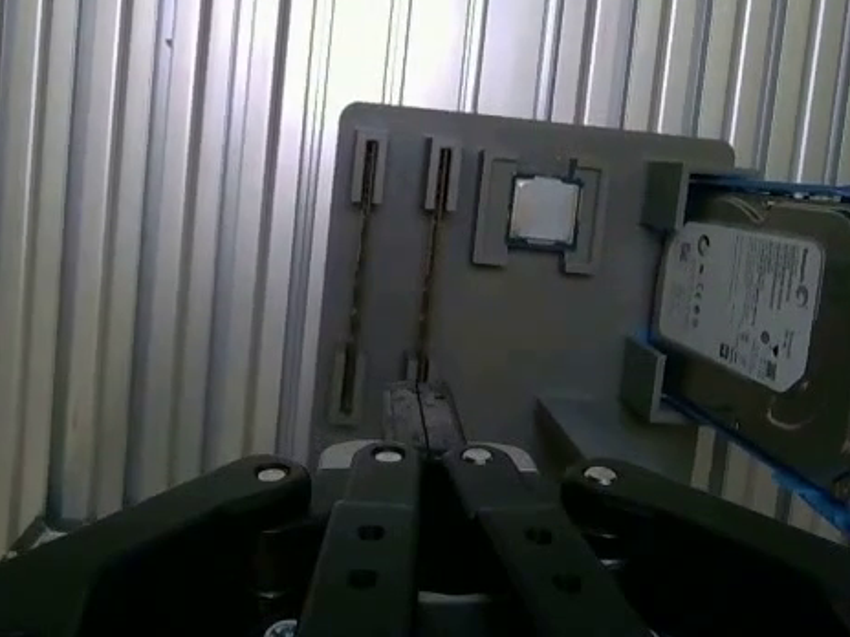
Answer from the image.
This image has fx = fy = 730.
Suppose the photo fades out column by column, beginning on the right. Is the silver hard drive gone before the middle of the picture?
yes
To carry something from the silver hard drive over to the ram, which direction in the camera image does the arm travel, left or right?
left
